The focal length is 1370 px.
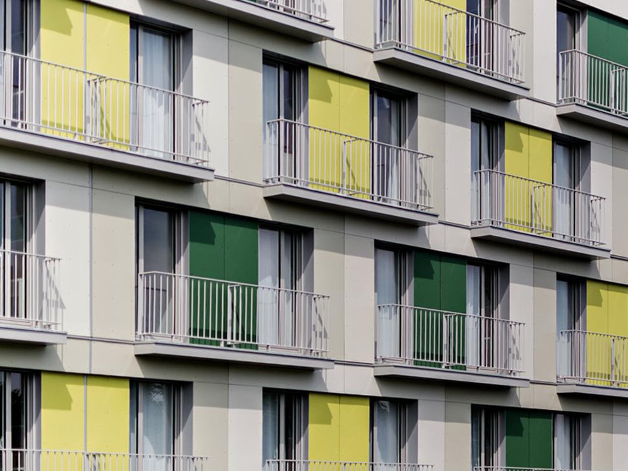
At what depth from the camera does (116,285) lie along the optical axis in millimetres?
22230

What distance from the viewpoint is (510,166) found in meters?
30.5

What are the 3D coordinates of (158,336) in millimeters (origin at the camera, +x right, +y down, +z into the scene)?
(-2580, 1663, 22720)

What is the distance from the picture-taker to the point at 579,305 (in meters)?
32.4

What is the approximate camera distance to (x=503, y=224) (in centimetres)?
2978

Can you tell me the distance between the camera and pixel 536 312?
30836 mm

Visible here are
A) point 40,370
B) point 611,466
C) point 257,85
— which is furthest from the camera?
point 611,466

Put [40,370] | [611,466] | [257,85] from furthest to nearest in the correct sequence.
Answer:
1. [611,466]
2. [257,85]
3. [40,370]

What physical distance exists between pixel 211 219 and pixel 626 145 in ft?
45.5

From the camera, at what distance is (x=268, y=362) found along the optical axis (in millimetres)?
23900

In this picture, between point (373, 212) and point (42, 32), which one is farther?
point (373, 212)

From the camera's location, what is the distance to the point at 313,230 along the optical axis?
2580cm

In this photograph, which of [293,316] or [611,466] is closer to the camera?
[293,316]

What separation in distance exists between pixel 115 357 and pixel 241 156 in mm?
4573

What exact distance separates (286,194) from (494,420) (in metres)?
8.27

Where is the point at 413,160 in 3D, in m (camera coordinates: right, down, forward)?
(2.01, -1.53, 27.78)

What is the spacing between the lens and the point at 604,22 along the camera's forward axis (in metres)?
33.6

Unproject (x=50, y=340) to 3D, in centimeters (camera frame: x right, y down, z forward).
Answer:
(-393, 157, 2050)

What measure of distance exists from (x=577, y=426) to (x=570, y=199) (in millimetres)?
5296

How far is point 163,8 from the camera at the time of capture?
921 inches

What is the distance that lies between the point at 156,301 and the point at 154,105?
334 centimetres

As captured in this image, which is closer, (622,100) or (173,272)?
(173,272)

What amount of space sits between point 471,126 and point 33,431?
42.8ft
